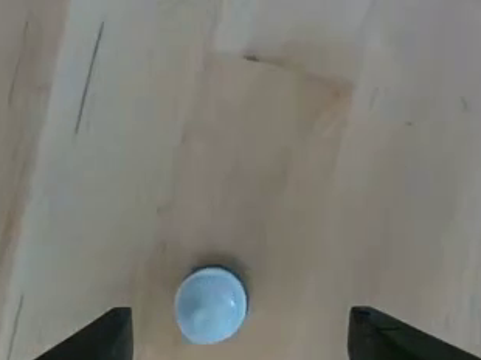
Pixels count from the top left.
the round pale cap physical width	0.018m.
